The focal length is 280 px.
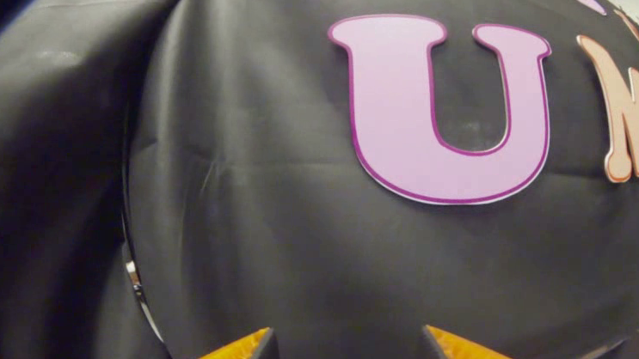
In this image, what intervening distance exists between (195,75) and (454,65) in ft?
1.074

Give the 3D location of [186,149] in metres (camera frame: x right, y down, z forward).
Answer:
(-0.154, -0.045, 0.300)

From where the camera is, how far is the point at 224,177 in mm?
338

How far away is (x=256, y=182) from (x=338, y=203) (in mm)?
105

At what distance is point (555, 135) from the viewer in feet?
0.963

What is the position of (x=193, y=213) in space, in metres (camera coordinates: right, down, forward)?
(-0.147, 0.040, 0.302)

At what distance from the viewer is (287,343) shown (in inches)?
12.89

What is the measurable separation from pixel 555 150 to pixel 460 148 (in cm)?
15.5

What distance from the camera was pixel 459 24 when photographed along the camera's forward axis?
308 mm

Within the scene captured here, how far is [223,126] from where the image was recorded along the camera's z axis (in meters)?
0.340

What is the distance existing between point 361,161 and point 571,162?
12.39 inches

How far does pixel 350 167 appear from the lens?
339 millimetres

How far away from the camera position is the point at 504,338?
0.295m

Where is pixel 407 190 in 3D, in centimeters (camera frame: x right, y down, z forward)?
(10.6, 1.3, 33.0)

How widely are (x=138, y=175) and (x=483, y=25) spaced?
49.9 cm

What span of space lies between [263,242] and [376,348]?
0.231m

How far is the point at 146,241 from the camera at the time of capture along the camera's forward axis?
0.275 meters

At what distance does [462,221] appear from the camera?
0.318 m
